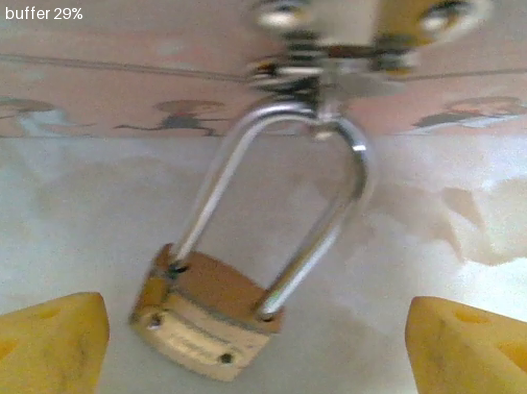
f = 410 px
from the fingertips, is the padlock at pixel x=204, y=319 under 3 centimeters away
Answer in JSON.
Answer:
{"estimate": true}
